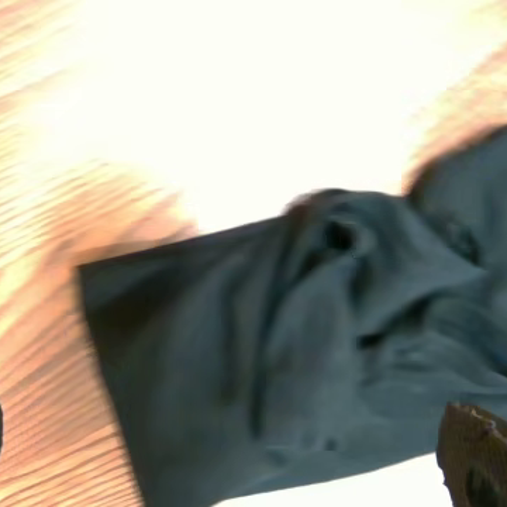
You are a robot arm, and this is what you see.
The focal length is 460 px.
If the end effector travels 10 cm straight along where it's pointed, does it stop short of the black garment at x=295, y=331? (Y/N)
Y

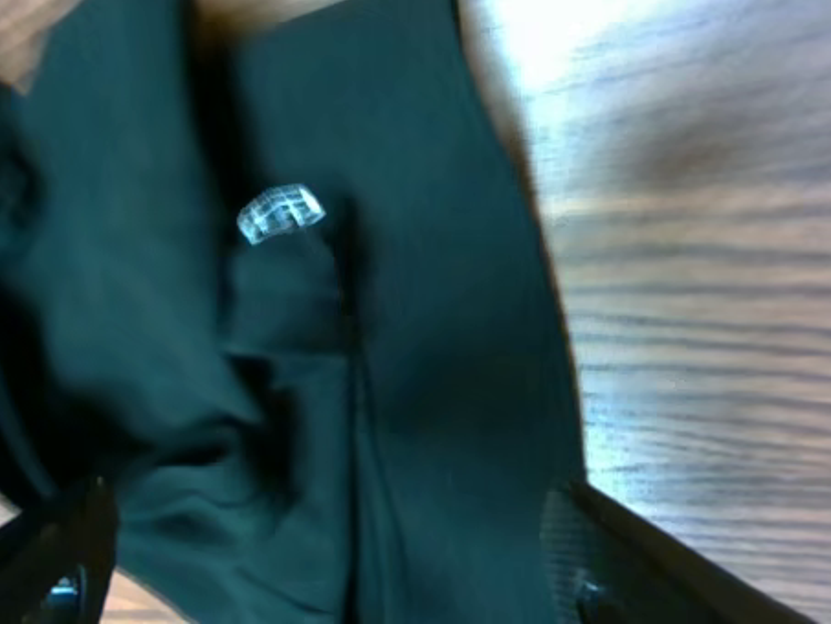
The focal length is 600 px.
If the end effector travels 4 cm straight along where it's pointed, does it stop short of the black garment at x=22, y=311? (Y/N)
Y

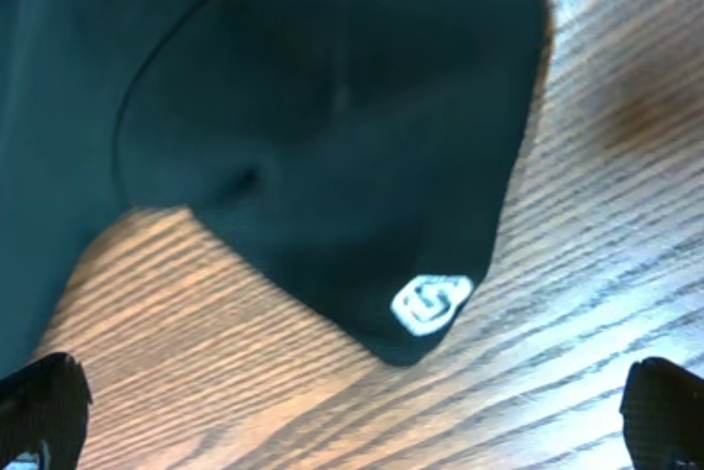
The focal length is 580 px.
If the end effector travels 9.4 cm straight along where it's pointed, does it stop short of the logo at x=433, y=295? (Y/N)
N

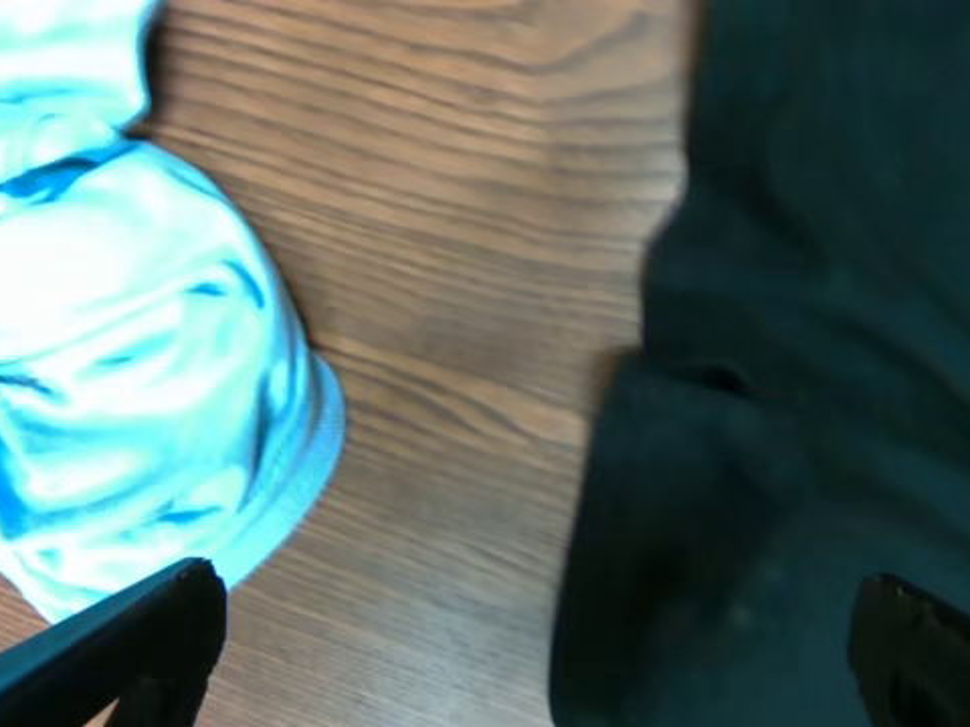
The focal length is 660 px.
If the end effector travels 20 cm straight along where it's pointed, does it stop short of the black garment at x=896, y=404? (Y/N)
N

